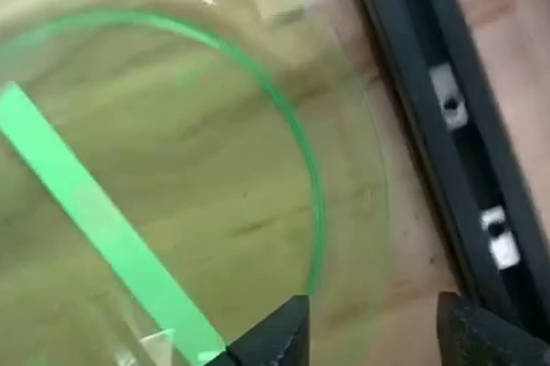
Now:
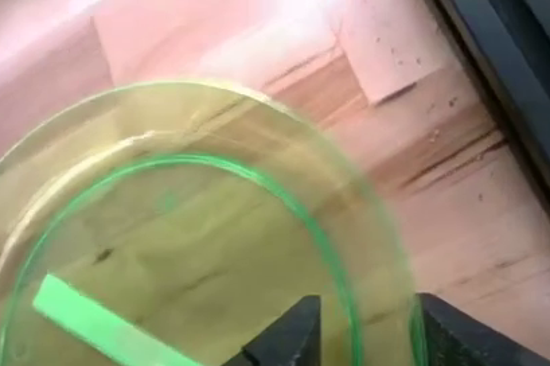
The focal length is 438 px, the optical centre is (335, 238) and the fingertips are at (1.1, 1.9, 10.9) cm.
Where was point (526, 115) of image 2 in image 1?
[397, 55]
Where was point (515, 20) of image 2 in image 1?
out of view
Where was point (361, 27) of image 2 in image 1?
out of view
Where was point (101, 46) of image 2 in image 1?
out of view
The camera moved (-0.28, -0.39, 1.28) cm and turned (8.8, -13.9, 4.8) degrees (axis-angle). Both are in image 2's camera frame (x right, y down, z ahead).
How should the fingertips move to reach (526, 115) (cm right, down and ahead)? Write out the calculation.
Match in image 1: (397, 55)
Lens distortion: small
Without the rotation = (397, 55) rotated by (-8.8, 13.9, -4.8) degrees = (492, 113)
Parallax in x = 492 - 526 = -34 px
Pixels from centre = 492 - 335 = 157 px
Depth = (focal length * move right - pixels from centre * move ahead) / parallax = (438 * (-0.28) - 157 * 1.28) / (-34) = (-122.64 - 200.96) / (-34) = -323.6 / (-34) = 9.5 cm
Right of the camera = (x - centre x) * depth / focal length = (526 - 335) * 9.5 / 438 = 4.1 cm
Down from the camera = (y - centre y) * depth / focal length = (115 - 238) * 9.5 / 438 = -2.7 cm
Offset = (right, down, depth) - fingertips = (4.1, -2.7, 9.5) - (1.1, 1.9, 10.9) = (3.0, -4.6, -1.4) cm
Between the fingers? no
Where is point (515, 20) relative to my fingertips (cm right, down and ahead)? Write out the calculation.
Match in image 1: out of view, so can't triangulate
Depth by eye: about 10.0 cm
Right of the camera = (x - centre x) * depth / focal length = (515 - 335) * 10.0 / 438 = 4.1 cm
Down from the camera = (y - centre y) * depth / focal length = (20 - 238) * 10.0 / 438 = -5.0 cm
Offset = (right, down, depth) - fingertips = (4.1, -5.0, 10.0) - (1.1, 1.9, 10.9) = (3.0, -6.9, -0.9) cm
Between the fingers? no
